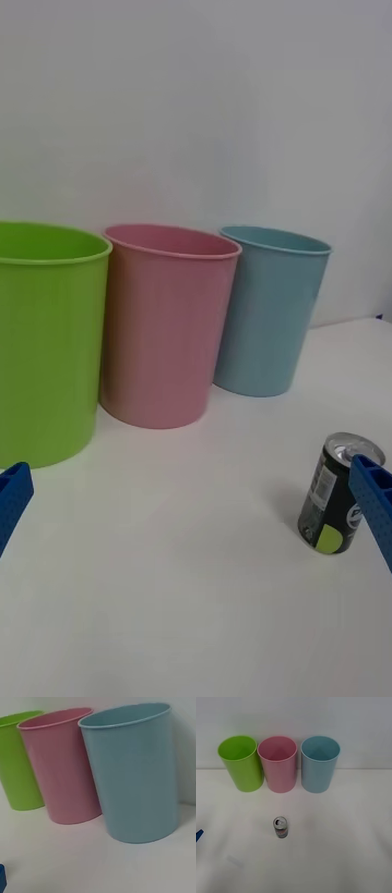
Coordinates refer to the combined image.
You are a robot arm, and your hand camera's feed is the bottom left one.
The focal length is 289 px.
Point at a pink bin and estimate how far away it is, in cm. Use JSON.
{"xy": [62, 764], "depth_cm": 56.9}
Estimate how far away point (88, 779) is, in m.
0.599
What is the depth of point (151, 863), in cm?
47.0
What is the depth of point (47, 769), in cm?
57.9
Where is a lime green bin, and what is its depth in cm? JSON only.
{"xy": [12, 757], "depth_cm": 67.7}
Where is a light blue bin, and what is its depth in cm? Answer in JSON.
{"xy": [133, 772], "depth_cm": 46.0}
